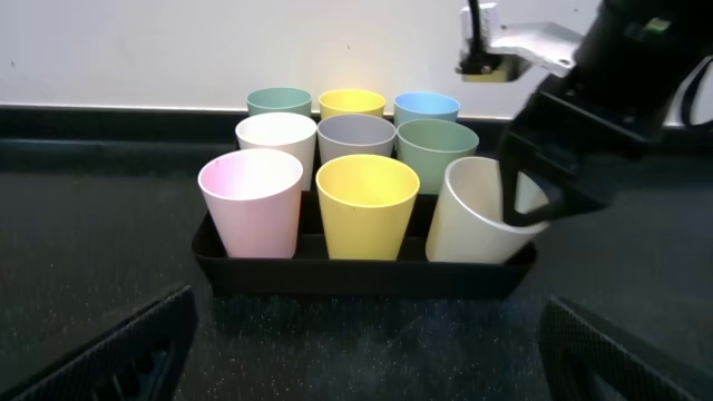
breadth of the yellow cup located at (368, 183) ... 6.4 centimeters.
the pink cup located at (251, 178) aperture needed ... 6.5 centimeters.
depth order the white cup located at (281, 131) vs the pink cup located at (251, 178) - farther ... The white cup.
